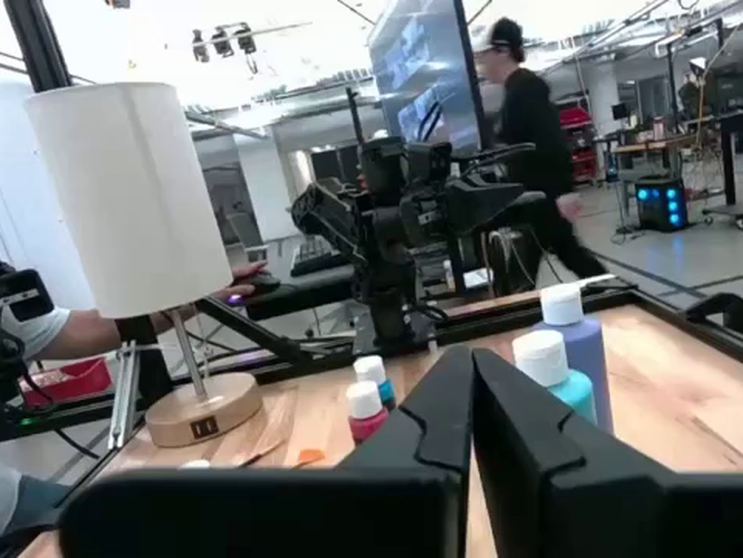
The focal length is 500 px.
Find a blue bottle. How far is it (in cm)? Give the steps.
Position in the image: (564, 316)
Endpoints: (545, 288), (609, 396)
Size in the image = sqrt((609 - 545)^2 + (396 - 288)^2) = 126 px
Physical size: about 9.0 cm
Distance from the camera = focal length * physical size / size in the image = 500 * 9.0 / 126 = 35.7 cm
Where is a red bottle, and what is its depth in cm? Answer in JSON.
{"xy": [367, 413], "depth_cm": 40.7}
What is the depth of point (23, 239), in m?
4.023
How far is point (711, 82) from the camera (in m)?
4.587
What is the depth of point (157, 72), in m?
4.412
